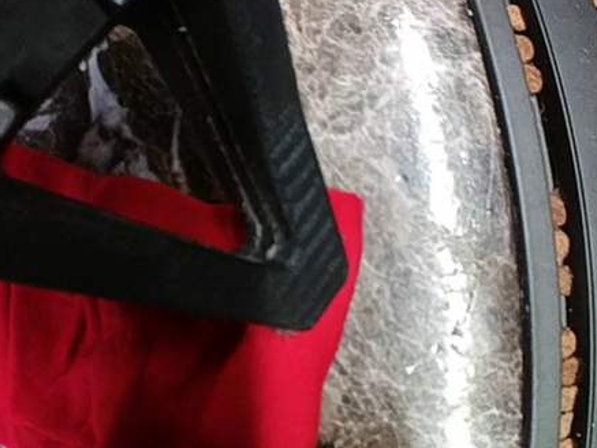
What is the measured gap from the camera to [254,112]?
0.207 feet

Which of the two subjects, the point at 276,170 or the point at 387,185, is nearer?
the point at 276,170

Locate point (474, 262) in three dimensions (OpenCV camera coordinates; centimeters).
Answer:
(4.0, 0.9, 10.2)

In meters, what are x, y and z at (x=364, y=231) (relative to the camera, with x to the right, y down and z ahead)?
(0.014, 0.002, 0.103)

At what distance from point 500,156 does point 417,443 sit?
6.9 centimetres

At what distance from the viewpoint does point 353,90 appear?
105mm

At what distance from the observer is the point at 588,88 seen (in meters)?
0.103

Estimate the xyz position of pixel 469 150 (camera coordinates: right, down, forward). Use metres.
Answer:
(0.040, -0.017, 0.103)

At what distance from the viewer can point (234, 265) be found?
0.224 feet

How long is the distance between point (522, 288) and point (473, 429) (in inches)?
1.37

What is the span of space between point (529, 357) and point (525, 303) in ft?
0.042

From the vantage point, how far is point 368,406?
101 millimetres

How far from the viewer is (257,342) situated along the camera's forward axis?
86 millimetres

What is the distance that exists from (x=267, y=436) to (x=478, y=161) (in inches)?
2.96

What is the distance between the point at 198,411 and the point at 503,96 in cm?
10.1

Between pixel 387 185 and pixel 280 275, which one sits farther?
pixel 387 185

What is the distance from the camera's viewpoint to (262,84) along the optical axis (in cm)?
6.2

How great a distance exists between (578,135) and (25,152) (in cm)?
14.0

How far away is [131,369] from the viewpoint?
9.5cm

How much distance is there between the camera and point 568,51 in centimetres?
10.3
